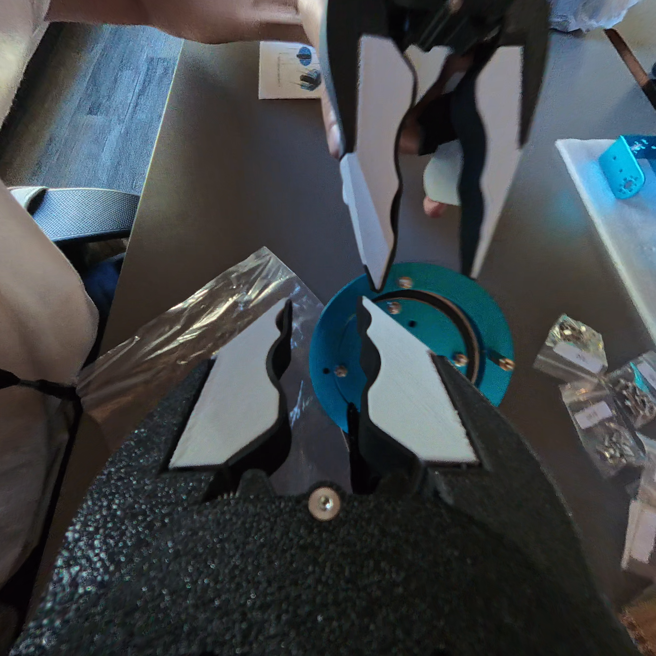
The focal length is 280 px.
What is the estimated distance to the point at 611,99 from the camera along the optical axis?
0.340 meters

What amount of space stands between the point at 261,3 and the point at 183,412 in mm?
298

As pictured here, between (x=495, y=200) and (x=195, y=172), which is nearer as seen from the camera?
(x=495, y=200)

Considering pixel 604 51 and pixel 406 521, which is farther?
pixel 604 51

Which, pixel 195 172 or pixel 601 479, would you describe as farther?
pixel 195 172

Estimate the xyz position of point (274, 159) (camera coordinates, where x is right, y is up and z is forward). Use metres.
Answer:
(-0.055, 0.173, 0.284)

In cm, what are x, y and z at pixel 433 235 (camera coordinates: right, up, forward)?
(9.8, 8.6, 25.8)

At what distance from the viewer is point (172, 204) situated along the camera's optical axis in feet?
0.848

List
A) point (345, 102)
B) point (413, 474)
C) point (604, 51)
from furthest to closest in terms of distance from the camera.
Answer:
point (604, 51), point (345, 102), point (413, 474)

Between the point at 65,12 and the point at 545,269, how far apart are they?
0.466m

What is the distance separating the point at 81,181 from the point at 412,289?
1.701 meters

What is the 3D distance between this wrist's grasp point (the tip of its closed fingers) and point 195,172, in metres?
0.226

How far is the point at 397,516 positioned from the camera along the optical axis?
0.049 meters

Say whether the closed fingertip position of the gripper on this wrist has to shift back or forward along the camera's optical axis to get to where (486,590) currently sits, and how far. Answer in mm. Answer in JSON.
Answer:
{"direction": "back", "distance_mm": 111}

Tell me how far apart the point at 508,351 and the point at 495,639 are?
0.492 feet

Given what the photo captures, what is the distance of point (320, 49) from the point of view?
0.368 feet

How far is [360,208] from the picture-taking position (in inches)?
5.07

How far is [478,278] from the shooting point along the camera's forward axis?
24.3 centimetres

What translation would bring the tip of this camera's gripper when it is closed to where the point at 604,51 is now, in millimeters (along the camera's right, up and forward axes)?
(379, 364, 225)

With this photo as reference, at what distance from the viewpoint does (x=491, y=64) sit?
119 mm

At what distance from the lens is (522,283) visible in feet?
0.796

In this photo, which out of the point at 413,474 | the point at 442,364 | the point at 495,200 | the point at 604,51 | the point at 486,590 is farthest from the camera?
the point at 604,51

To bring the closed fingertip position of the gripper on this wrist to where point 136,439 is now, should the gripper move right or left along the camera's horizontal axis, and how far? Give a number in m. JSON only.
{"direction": "left", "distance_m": 0.046}

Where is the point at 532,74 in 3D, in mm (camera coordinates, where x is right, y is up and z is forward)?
(92, 114, 124)

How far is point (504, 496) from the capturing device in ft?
0.184

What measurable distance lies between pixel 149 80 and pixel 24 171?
78.5cm

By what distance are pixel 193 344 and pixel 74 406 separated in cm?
16.4
